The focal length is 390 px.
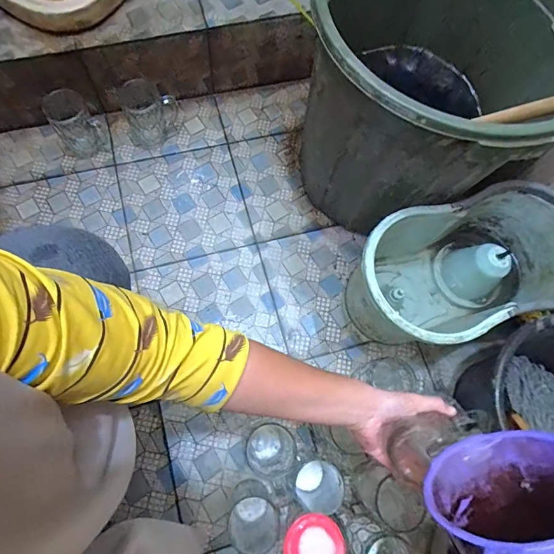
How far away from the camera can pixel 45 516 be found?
236 millimetres

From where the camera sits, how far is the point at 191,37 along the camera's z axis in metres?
0.744

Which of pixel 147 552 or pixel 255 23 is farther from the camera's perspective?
pixel 255 23

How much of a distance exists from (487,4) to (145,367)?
0.759 m

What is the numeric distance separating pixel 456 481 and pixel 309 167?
23.21 inches

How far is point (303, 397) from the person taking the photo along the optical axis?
40.8 centimetres

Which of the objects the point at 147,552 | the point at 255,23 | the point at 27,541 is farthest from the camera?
the point at 255,23

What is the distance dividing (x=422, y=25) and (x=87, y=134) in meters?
0.667

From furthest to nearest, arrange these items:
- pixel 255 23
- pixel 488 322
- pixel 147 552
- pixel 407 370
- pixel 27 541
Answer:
pixel 255 23, pixel 407 370, pixel 488 322, pixel 147 552, pixel 27 541

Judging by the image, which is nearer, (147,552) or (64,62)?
(147,552)

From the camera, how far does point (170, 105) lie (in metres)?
0.824

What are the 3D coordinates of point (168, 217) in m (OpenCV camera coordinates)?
(-0.226, -0.125, 0.796)

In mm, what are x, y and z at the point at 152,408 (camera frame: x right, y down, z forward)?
(-222, 233, 685)

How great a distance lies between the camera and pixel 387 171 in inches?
23.23

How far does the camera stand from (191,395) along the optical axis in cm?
36.4

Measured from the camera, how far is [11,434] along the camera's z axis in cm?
21.3

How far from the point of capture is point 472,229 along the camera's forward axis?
2.564 ft

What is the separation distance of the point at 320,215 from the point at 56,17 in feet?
2.013

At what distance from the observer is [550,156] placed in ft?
2.270

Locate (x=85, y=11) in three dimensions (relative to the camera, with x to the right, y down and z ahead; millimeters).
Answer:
(-343, -475, 667)

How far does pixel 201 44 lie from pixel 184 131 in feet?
0.586

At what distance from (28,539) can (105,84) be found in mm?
807

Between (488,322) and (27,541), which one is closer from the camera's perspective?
(27,541)
